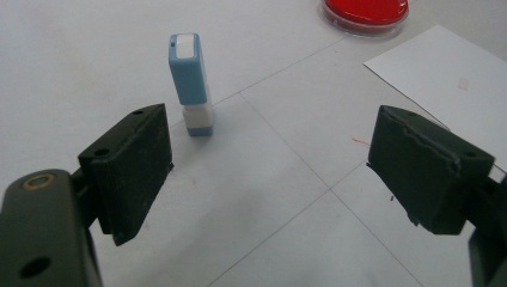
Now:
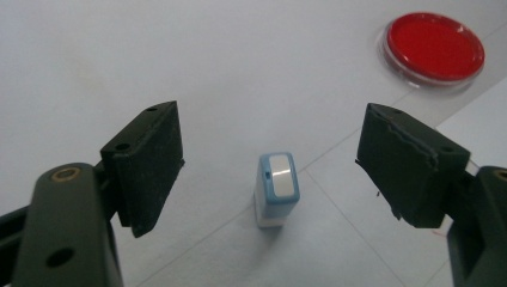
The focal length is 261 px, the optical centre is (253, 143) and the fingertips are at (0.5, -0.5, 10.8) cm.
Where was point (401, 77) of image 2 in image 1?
[336, 26]
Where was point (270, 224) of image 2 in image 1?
[198, 124]
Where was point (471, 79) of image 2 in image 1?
[401, 22]
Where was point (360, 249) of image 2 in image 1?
[283, 152]
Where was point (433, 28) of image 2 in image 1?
out of view
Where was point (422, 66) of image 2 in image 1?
[354, 13]
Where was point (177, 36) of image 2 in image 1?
out of view
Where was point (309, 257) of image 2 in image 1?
[234, 158]
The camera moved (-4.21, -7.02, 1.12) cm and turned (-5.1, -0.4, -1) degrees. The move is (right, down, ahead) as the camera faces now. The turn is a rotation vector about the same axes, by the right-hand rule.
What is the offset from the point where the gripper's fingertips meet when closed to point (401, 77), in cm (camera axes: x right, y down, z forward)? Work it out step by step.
Same point in image 1: (336, 26)
Lens distortion: small
With the camera's turn undone = (336, 26) rotated by (5.1, 0.4, 1) degrees = (344, -2)
Shift in y = -2 - 77 = -79 px
Pixels from centre = -2 - 143 = -145 px
Depth = (focal length * move down - pixels from centre * move ahead) / shift = (261 * (-7.02) - (-145) * 1.12) / (-79) = (-1832.22 - (-162.4)) / (-79) = -1669.82 / (-79) = 21.1 cm
Right of the camera = (x - centre x) * depth / focal length = (401 - 253) * 21.1 / 261 = 12.0 cm
Down from the camera = (y - centre y) * depth / focal length = (77 - 143) * 21.1 / 261 = -5.3 cm
From the fingertips = (right, down, depth) - fingertips = (12.0, -5.3, 21.1) - (0.5, -0.5, 10.8) = (11.5, -4.8, 10.3) cm
If I closed now, would that point be between the fingertips? no
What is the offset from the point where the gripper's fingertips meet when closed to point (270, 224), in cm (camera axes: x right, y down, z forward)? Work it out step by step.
Same point in image 1: (198, 124)
Lens distortion: small
With the camera's turn undone = (198, 124) rotated by (5.1, 0.4, 1) degrees = (200, 100)
Shift in y = 100 - 224 = -124 px
Pixels from centre = 100 - 143 = -43 px
Depth = (focal length * move down - pixels from centre * move ahead) / shift = (261 * (-7.02) - (-43) * 1.12) / (-124) = (-1832.22 - (-48.16)) / (-124) = -1784.06 / (-124) = 14.4 cm
Right of the camera = (x - centre x) * depth / focal length = (270 - 253) * 14.4 / 261 = 0.9 cm
Down from the camera = (y - centre y) * depth / focal length = (224 - 143) * 14.4 / 261 = 4.5 cm
From the fingertips = (right, down, depth) - fingertips = (0.9, 4.5, 14.4) - (0.5, -0.5, 10.8) = (0.4, 5.0, 3.6) cm
If I closed now, would that point be between the fingertips? no
